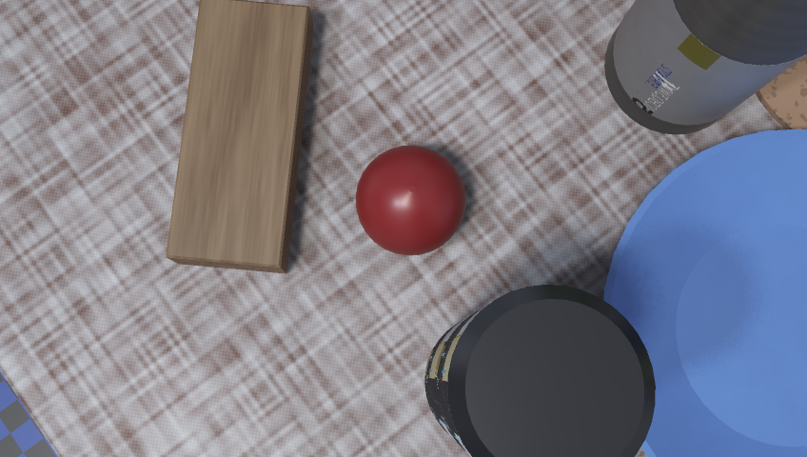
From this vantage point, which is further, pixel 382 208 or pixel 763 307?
pixel 763 307

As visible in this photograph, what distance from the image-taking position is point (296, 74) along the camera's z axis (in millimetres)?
344

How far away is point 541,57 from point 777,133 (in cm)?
9.9

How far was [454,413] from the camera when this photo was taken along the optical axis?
0.720ft

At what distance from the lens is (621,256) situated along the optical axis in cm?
33.6

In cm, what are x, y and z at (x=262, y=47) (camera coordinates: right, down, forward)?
(-5.6, -7.2, 34.6)

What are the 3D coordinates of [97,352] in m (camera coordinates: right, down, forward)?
(-0.122, 0.050, 0.349)

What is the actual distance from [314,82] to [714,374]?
0.202 meters

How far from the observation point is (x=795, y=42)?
268mm

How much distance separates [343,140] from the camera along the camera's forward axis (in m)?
0.365

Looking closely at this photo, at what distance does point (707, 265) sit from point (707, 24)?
117mm

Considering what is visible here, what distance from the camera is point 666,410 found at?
0.337 metres

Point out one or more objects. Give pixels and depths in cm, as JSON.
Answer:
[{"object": "ball", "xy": [410, 200], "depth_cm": 31.8}]

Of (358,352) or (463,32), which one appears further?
(463,32)

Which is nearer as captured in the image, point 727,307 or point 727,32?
point 727,32

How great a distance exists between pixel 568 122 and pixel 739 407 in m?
0.134

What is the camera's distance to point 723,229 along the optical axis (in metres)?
0.356

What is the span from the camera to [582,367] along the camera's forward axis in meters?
0.219
